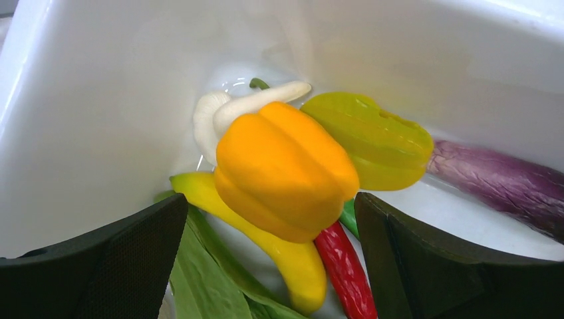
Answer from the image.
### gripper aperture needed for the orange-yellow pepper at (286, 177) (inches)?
3.2 in

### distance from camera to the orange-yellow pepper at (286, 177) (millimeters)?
160 mm

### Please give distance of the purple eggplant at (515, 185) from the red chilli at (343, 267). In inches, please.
5.1 in

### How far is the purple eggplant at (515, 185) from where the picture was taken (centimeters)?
19.3 cm

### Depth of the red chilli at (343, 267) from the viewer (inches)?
8.5 in

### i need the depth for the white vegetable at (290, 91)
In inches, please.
8.5 in

